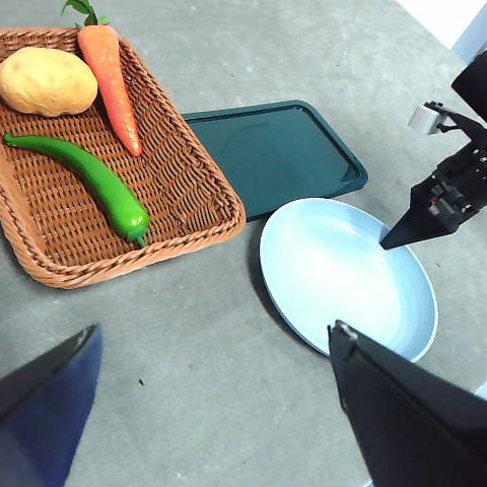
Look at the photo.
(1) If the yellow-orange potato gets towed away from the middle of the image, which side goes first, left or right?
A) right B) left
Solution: B)
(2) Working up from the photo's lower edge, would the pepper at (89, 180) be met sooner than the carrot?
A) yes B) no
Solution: A)
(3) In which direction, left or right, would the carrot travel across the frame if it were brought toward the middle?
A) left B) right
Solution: B)
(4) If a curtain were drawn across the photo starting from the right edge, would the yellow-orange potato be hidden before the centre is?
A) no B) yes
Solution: A)
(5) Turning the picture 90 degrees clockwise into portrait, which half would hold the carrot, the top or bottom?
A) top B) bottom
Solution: A)
